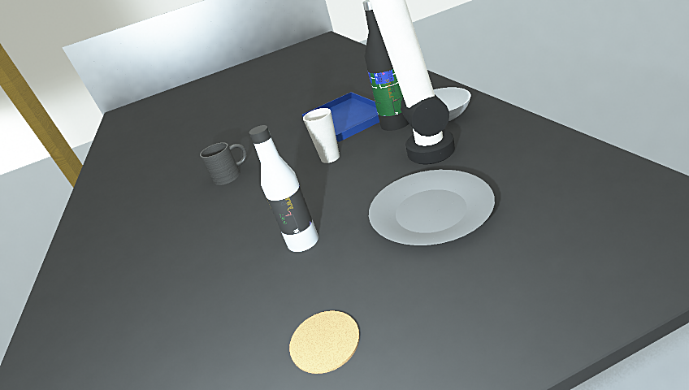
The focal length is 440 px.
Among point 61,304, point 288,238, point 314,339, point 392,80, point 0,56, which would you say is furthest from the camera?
point 0,56

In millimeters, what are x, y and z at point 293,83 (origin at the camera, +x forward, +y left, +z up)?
(1616, 188, 415)

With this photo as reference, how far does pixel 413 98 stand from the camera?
850 millimetres

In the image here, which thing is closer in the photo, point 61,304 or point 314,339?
point 314,339

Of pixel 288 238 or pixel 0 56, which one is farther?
pixel 0 56

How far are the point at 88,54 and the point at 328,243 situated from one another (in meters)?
1.67

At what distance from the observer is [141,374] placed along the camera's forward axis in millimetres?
637

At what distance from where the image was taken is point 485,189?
0.76 meters

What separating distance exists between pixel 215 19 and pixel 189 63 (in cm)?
23.6

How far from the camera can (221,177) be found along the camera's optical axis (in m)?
1.06

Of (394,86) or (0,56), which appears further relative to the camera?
(0,56)

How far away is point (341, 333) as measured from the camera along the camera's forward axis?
0.60 metres

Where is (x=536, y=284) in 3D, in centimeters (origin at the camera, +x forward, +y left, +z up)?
(58.9, -26.0, -12.2)

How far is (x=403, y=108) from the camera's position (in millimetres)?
907

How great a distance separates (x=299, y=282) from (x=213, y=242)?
25.5cm

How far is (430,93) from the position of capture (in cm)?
85.0

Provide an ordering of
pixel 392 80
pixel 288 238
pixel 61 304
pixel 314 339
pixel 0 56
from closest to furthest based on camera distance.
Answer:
pixel 314 339 < pixel 288 238 < pixel 61 304 < pixel 392 80 < pixel 0 56

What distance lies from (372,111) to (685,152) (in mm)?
1851

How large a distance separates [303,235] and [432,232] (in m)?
0.22

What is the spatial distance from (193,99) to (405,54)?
48.52 inches

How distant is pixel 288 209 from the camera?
730mm

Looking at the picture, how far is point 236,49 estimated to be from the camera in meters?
2.06

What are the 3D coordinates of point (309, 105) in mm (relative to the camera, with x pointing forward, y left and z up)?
(1383, 112, 285)
